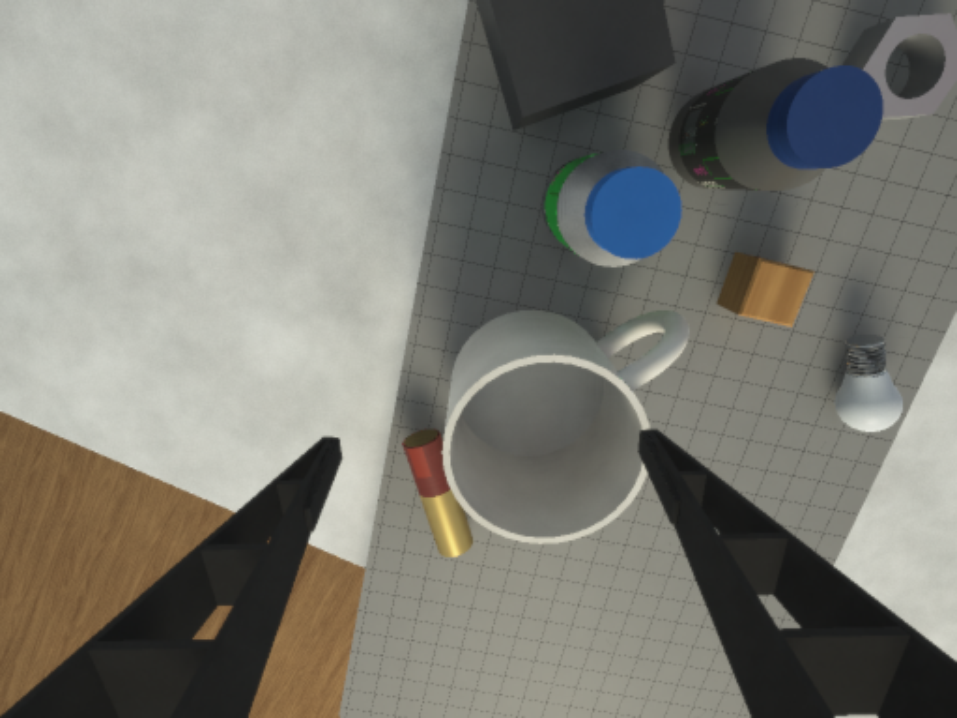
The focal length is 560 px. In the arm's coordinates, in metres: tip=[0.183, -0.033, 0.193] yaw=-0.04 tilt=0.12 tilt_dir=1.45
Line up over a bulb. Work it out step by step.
Bulb: pixel (868, 386)
Going straight down, the gripper lands at: (484, 340)
Gap right in the image ≈ 0.191 m
Gap up in the image ≈ -0.023 m
Image right, in the arm's axes = (cos(yaw), sin(yaw)) = (cos(-0.04), sin(-0.04)) = (0.999, -0.040)
Image up, in the arm's axes = (-sin(yaw), cos(yaw)) = (0.040, 0.999)
Move = gap right · image right + gap up · image up = 0.191 · (0.999, -0.040) + (-0.023) · (0.040, 0.999) = (0.190, -0.031) m
Goal = tip + move = (0.183, -0.033) + (0.190, -0.031) = (0.373, -0.064) m
Distance to move = √(0.190² + (-0.031)²) = 0.193 m
Already lined up (within 0.02 m)? 0.193 ≥ 0.02, so no
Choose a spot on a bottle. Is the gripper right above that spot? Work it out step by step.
Bottle: pixel (614, 208)
Going straight down, the gripper lands at: (484, 340)
Gap right in the image ≈ 0.044 m
Gap up in the image ≈ 0.069 m
Image right, in the arm's axes = (cos(yaw), sin(yaw)) = (cos(-0.04), sin(-0.04)) = (0.999, -0.040)
Image up, in the arm's axes = (-sin(yaw), cos(yaw)) = (0.040, 0.999)
Move = gap right · image right + gap up · image up = 0.044 · (0.999, -0.040) + 0.069 · (0.040, 0.999) = (0.047, 0.067) m
Goal = tip + move = (0.183, -0.033) + (0.047, 0.067) = (0.230, 0.034) m
Distance to move = √(0.047² + 0.067²) = 0.082 m
Lined up (within 0.02 m)? 0.082 ≥ 0.02, so no
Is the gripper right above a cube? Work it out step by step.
Cube: pixel (572, 51)
Going straight down, the gripper lands at: (484, 340)
Gap right in the image ≈ 0.034 m
Gap up in the image ≈ 0.122 m
Image right, in the arm's axes = (cos(yaw), sin(yaw)) = (cos(-0.04), sin(-0.04)) = (0.999, -0.040)
Image up, in the arm's axes = (-sin(yaw), cos(yaw)) = (0.040, 0.999)
Move = gap right · image right + gap up · image up = 0.034 · (0.999, -0.040) + 0.122 · (0.040, 0.999) = (0.039, 0.121) m
Goal = tip + move = (0.183, -0.033) + (0.039, 0.121) = (0.222, 0.088) m
Distance to move = √(0.039² + 0.121²) = 0.127 m
Lined up (within 0.02 m)? 0.127 ≥ 0.02, so no
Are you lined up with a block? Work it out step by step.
Block: pixel (765, 288)
Going straight down, the gripper lands at: (484, 340)
Gap right in the image ≈ 0.131 m
Gap up in the image ≈ 0.028 m
Image right, in the arm's axes = (cos(yaw), sin(yaw)) = (cos(-0.04), sin(-0.04)) = (0.999, -0.040)
Image up, in the arm's axes = (-sin(yaw), cos(yaw)) = (0.040, 0.999)
Move = gap right · image right + gap up · image up = 0.131 · (0.999, -0.040) + 0.028 · (0.040, 0.999) = (0.132, 0.023) m
Goal = tip + move = (0.183, -0.033) + (0.132, 0.023) = (0.315, -0.010) m
Distance to move = √(0.132² + 0.023²) = 0.134 m
Lined up (within 0.02 m)? 0.134 ≥ 0.02, so no
